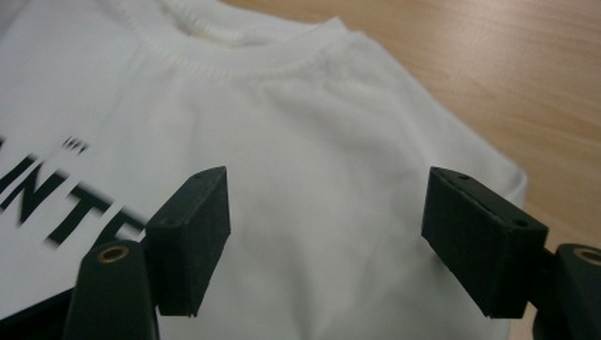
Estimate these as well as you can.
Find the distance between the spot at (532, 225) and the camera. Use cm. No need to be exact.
Somewhere near 7 centimetres.
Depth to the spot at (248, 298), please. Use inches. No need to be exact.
Depth: 4 inches.
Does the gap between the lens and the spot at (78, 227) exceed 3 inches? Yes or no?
Yes.
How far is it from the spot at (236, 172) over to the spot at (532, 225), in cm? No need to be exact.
They're about 10 centimetres apart.
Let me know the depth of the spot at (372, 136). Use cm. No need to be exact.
About 14 centimetres.
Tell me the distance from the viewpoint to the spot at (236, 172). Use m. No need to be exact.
Roughly 0.13 metres.
